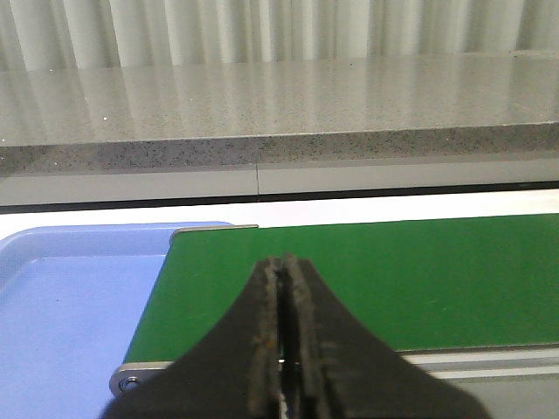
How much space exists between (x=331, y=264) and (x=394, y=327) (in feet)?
0.246

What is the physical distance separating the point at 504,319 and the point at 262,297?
23.0 cm

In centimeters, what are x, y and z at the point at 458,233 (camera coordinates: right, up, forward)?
(14.8, -3.6, 35.7)

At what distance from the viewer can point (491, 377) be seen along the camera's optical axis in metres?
0.253

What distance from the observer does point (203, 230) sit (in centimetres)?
37.7

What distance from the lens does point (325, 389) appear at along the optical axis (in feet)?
0.215

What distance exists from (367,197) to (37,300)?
39.0cm

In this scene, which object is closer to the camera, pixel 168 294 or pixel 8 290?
pixel 168 294

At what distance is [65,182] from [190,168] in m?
0.162

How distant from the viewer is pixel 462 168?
22.27 inches

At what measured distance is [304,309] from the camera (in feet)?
0.286

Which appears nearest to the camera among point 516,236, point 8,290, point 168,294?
point 168,294

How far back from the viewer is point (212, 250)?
1.151 ft

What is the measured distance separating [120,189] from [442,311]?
433 millimetres

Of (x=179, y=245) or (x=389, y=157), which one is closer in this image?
(x=179, y=245)

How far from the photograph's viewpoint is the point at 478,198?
1.722 feet

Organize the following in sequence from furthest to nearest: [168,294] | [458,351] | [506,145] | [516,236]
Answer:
[506,145] → [516,236] → [168,294] → [458,351]

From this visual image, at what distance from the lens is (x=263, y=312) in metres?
0.087

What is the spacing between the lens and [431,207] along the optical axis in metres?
0.515

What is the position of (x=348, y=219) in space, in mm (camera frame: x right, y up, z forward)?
(82, -35, 510)

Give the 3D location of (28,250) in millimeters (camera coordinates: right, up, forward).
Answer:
(-264, -64, 453)

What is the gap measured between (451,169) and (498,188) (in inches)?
2.89
